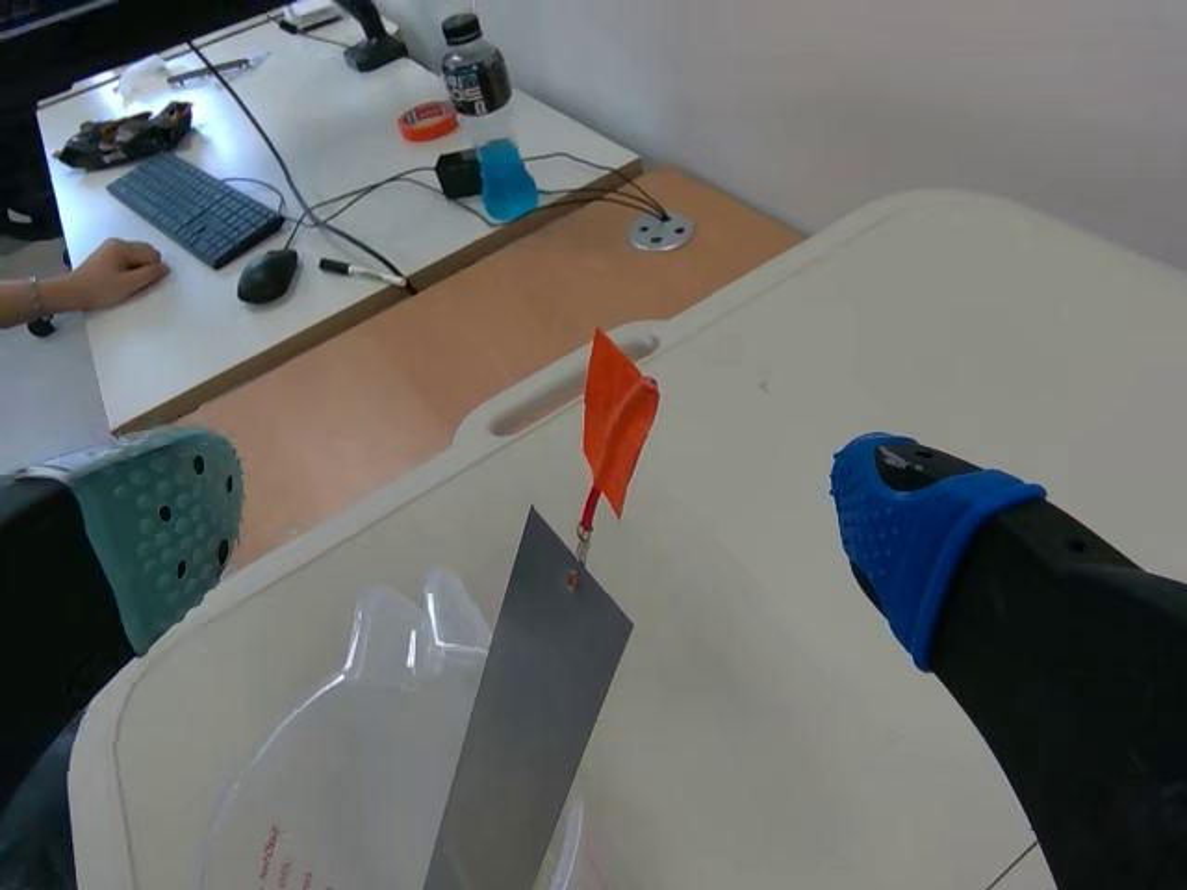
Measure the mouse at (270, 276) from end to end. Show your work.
Real size ≈ 5.9 cm
Opposite edges: (242, 276), (293, 276)
Size in pixels = 293 - 242 = 51 px
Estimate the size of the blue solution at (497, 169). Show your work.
Real size ≈ 9.0 cm
Opposite edges: (485, 144), (520, 215)
Size in pixels = √((520 - 485)² + (215 - 144)²) = 79 px
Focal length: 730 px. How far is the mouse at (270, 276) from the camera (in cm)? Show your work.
Distance = focal length × real size / size in pixels = 730 × 5.9 / 51 = 84.5 cm
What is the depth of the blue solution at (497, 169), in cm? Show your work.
Distance = focal length × real size / size in pixels = 730 × 9.0 / 79 = 83.2 cm
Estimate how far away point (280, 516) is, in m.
0.649
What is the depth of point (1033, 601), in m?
0.075
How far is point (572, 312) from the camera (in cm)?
76.2
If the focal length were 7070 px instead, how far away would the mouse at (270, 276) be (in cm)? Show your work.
Distance = focal length × real size / size in pixels = 7070 × 5.9 / 51 = 817.9 cm
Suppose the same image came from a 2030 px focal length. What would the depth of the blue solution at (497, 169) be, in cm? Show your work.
Distance = focal length × real size / size in pixels = 2030 × 9.0 / 79 = 231.3 cm
